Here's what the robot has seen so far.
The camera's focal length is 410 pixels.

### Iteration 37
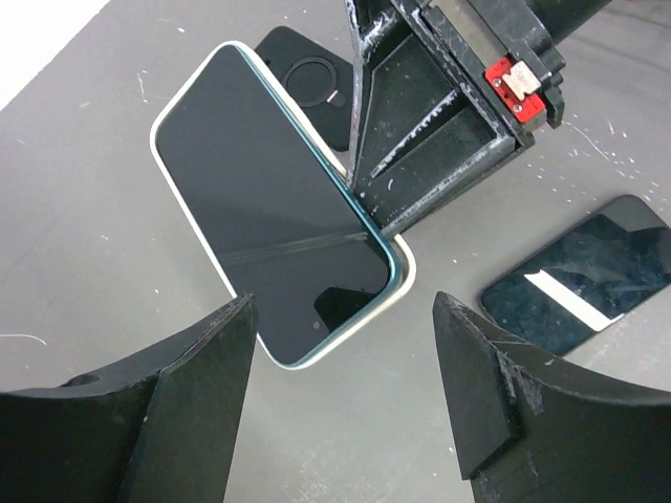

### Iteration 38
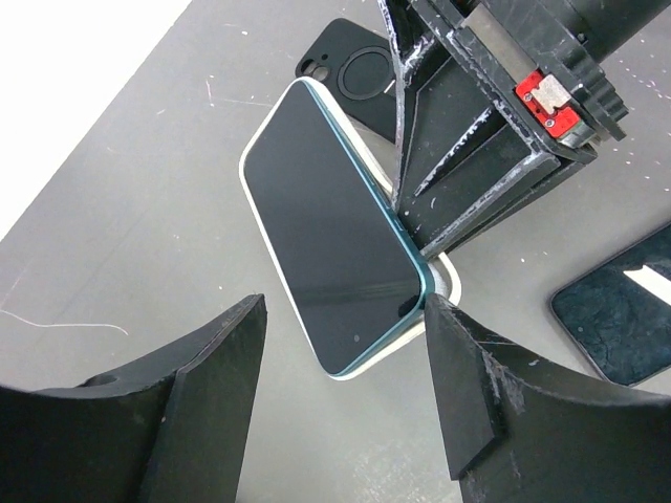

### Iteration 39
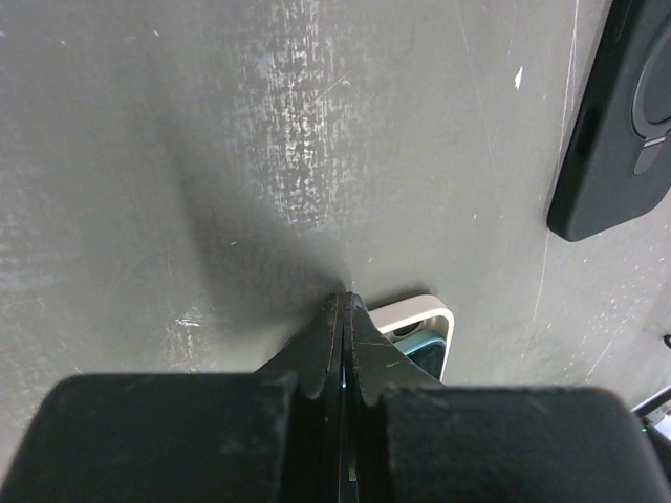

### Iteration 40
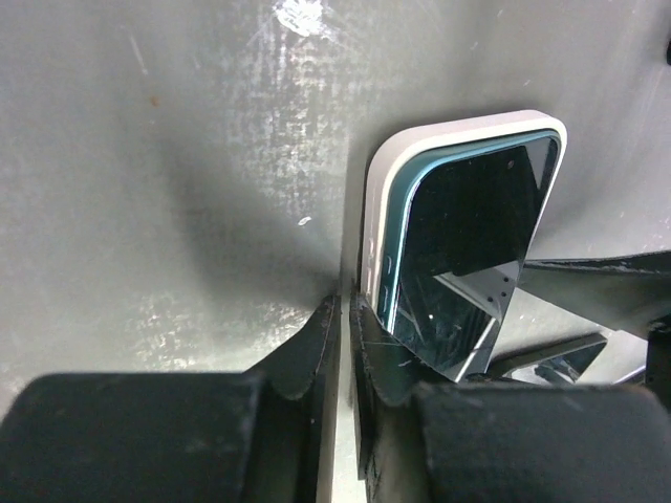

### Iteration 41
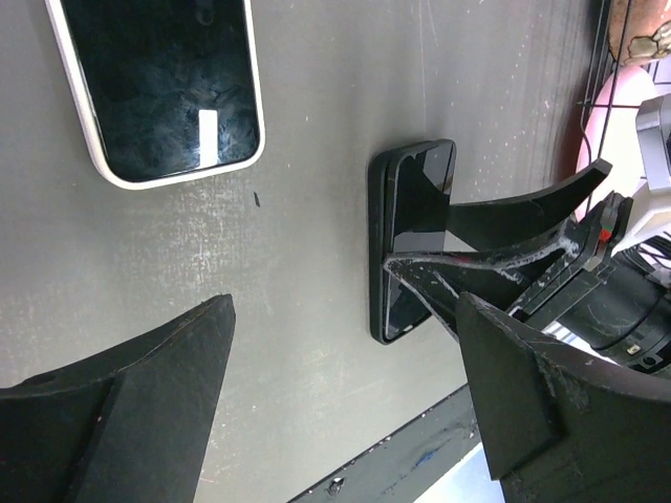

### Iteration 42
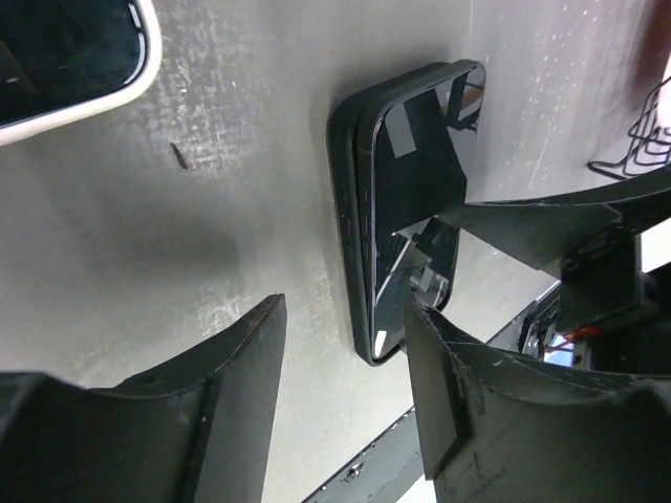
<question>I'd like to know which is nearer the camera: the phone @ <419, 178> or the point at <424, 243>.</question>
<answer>The phone @ <419, 178></answer>
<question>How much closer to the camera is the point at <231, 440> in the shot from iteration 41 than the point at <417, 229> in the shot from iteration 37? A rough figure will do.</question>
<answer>89 millimeters</answer>
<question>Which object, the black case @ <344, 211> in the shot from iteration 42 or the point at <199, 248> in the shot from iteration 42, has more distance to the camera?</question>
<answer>The black case @ <344, 211> in the shot from iteration 42</answer>
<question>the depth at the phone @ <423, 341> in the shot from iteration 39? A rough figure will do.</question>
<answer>About 164 millimeters</answer>
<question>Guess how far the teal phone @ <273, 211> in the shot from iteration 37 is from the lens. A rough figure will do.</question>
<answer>About 177 millimeters</answer>
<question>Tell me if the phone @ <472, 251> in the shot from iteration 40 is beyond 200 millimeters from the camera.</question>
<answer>No</answer>
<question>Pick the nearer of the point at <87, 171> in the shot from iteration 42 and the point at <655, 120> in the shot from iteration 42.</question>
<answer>The point at <87, 171> in the shot from iteration 42</answer>
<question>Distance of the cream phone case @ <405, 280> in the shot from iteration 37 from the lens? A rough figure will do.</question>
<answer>About 157 millimeters</answer>
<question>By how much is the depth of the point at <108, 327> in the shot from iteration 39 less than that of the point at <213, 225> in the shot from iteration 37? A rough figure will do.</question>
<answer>80 millimeters</answer>
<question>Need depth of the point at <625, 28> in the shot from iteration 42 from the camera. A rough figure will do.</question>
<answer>About 307 millimeters</answer>
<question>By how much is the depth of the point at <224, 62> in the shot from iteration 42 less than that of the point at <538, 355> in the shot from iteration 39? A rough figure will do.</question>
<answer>154 millimeters</answer>
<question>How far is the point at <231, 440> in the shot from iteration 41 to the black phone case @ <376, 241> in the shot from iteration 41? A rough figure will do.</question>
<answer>About 159 millimeters</answer>
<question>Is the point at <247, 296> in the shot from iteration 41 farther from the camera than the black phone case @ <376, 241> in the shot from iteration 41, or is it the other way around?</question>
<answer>The black phone case @ <376, 241> in the shot from iteration 41</answer>
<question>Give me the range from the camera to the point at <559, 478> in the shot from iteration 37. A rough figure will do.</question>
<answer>About 65 millimeters</answer>
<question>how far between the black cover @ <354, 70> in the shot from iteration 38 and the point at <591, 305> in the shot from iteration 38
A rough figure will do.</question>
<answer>About 278 millimeters</answer>
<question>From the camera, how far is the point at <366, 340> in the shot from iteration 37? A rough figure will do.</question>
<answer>About 331 millimeters</answer>
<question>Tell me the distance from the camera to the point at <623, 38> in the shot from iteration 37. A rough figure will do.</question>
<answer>About 349 millimeters</answer>
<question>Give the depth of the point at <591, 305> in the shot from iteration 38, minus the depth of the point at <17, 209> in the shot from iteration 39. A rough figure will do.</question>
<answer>178 millimeters</answer>
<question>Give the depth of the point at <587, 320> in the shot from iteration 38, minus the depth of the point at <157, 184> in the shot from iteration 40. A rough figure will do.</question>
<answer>169 millimeters</answer>
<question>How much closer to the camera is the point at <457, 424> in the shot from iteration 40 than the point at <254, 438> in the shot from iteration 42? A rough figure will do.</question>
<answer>70 millimeters</answer>
